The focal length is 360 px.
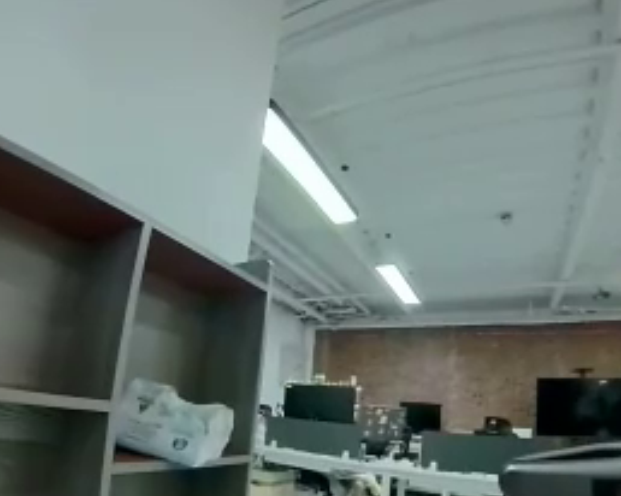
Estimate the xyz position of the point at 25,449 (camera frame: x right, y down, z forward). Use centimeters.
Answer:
(-33.6, 21.6, 30.2)

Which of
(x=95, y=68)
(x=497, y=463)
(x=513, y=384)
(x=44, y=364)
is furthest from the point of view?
(x=513, y=384)

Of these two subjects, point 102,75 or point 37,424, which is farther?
point 102,75

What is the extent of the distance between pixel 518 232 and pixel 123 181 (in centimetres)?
367.5

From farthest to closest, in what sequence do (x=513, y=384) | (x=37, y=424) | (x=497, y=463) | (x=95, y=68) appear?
(x=513, y=384) > (x=497, y=463) > (x=95, y=68) > (x=37, y=424)

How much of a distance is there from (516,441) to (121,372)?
2.329m

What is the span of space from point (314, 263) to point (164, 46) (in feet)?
12.276

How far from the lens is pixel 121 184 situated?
20.62 inches

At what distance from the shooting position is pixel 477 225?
339.4 cm

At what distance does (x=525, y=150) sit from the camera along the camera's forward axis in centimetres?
247.6

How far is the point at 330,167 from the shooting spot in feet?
9.395

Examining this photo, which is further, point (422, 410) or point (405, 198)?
point (422, 410)

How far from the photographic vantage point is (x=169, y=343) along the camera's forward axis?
545mm

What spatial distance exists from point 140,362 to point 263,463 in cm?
286.3

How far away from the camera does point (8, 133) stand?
376 mm

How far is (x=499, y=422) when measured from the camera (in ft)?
10.953

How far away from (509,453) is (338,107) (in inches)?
91.57

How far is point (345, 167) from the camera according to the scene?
2862 mm

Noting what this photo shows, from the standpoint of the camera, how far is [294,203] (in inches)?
129.77

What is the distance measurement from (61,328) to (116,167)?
258mm

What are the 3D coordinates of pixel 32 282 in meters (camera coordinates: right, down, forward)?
(-0.336, 0.024, 0.373)

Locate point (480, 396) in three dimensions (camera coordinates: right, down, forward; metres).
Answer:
(2.344, 1.873, 4.430)

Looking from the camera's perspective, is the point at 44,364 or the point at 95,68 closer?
the point at 44,364
